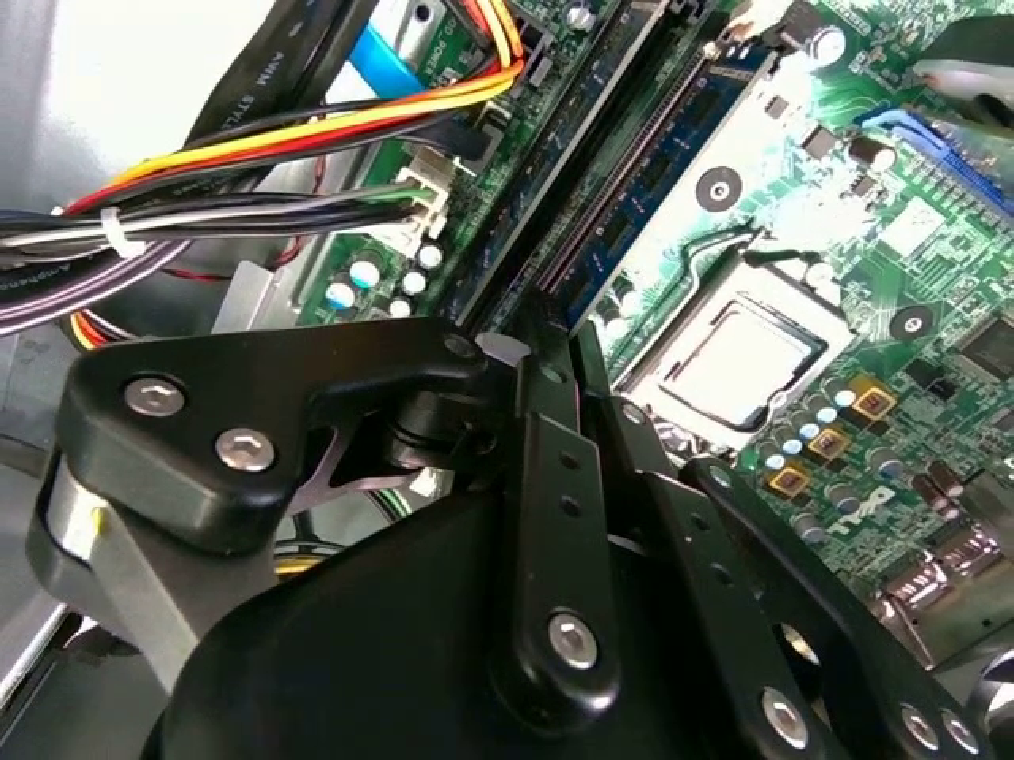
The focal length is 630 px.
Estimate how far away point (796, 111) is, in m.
0.152
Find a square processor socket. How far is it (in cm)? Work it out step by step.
Pixel: (754, 336)
Edge pixels: (681, 426), (800, 284)
Apparent size = √((800 - 681)² + (426 - 284)²) = 185 px
True size ≈ 5.4 cm
Distance from the camera = focal length · true size / apparent size = 630 · 5.4 / 185 = 18.4 cm
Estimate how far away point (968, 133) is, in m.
0.126
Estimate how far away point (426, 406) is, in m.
0.110
